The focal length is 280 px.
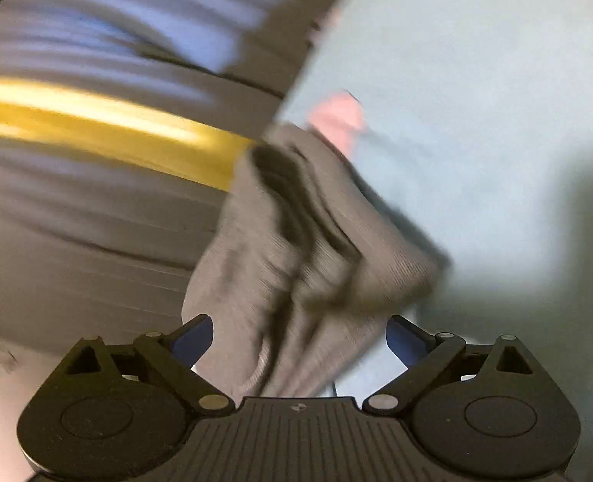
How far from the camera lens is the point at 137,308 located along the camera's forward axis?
1.499 m

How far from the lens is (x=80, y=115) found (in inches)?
34.64

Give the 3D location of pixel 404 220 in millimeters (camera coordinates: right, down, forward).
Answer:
(68, -13, 176)

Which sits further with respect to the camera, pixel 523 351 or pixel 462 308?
pixel 462 308

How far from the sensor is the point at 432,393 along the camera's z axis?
55 millimetres

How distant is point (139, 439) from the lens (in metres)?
0.039

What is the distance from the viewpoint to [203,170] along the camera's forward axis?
1.196m

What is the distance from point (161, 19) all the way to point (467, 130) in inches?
47.96

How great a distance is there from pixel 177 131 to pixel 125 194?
1.279 ft

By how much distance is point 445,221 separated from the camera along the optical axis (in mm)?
148

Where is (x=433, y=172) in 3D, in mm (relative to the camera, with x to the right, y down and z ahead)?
(85, -43, 163)

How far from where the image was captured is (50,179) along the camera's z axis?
3.167ft

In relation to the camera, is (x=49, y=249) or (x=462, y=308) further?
(x=49, y=249)

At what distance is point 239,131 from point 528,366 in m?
1.220

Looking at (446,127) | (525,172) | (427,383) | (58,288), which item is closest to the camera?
(427,383)

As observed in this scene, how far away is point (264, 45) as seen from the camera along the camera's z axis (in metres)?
0.983

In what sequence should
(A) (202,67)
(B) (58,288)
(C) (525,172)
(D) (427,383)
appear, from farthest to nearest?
(B) (58,288)
(A) (202,67)
(C) (525,172)
(D) (427,383)

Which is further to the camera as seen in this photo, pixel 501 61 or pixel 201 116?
pixel 201 116

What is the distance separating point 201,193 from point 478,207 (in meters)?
1.268

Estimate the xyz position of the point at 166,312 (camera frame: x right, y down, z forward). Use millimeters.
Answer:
(-772, 421, 1572)

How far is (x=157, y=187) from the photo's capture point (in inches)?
46.84

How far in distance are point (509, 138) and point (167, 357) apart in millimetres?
181

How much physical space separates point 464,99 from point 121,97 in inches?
47.78
